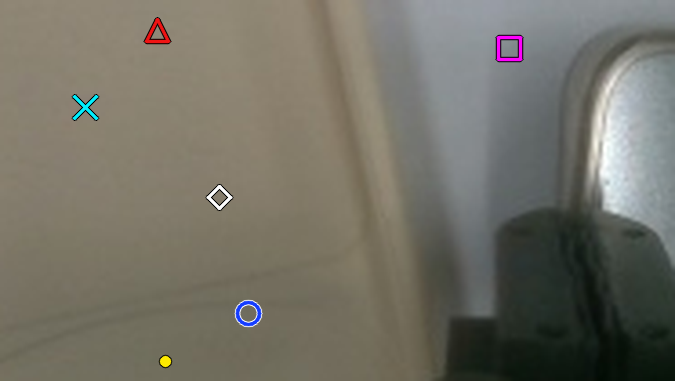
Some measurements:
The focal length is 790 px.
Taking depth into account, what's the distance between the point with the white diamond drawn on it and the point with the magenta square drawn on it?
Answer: 1.9 in.
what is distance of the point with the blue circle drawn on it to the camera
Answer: 4.8 in.
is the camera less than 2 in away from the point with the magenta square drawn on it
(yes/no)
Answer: No.
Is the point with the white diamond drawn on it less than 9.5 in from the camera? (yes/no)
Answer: Yes.
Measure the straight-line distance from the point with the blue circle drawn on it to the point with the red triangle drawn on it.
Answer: 1.7 in.
